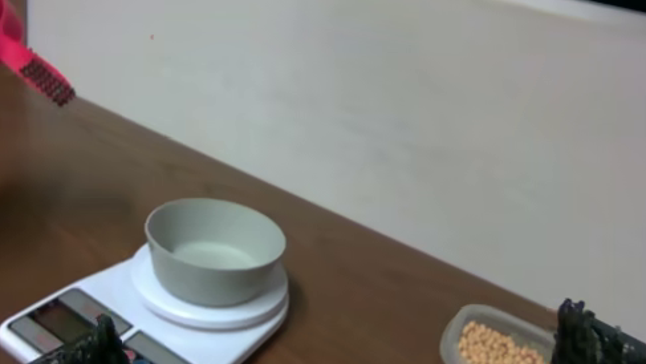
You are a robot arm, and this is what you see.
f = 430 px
**Depth of the scale at x=189, y=342 from the viewer in centimeters?**
33.4

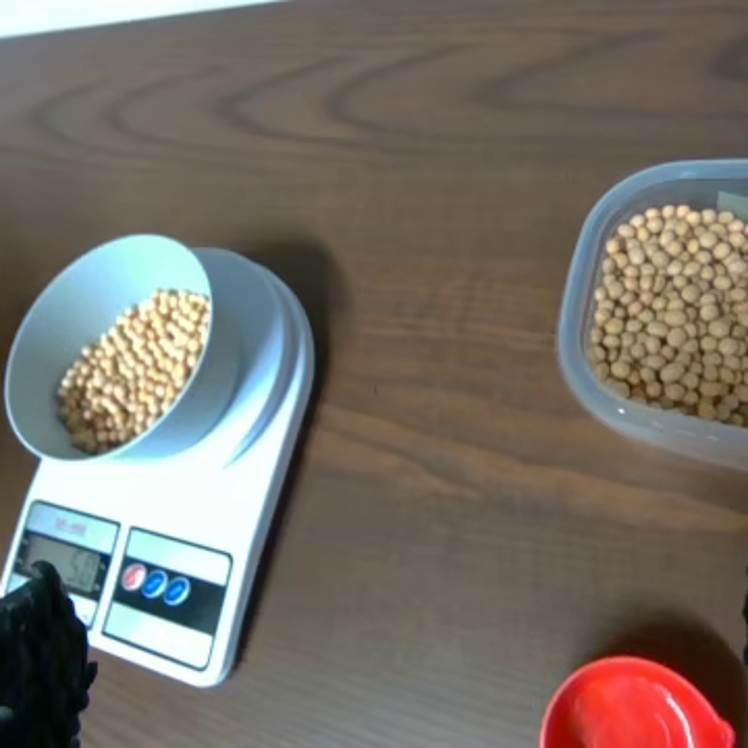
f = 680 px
**Depth of the white scale at x=150, y=528 from the viewer in centimeters?**
34.9

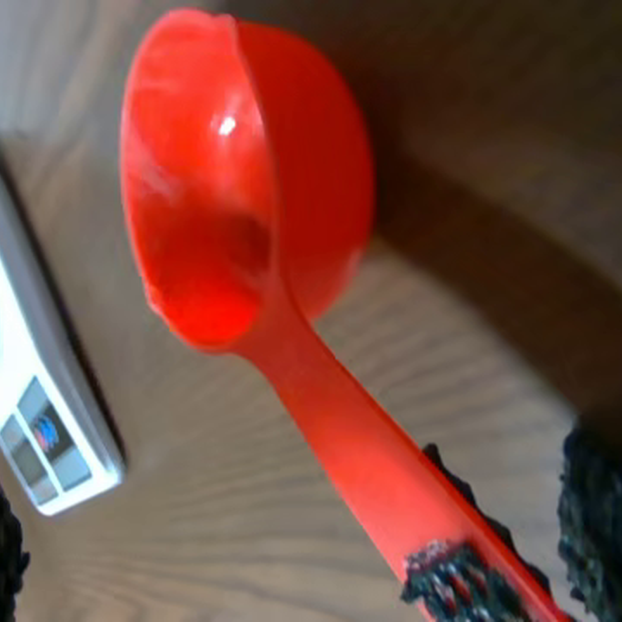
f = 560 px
**Depth of the white scale at x=16, y=368 from the viewer in centimeters?**
28.2

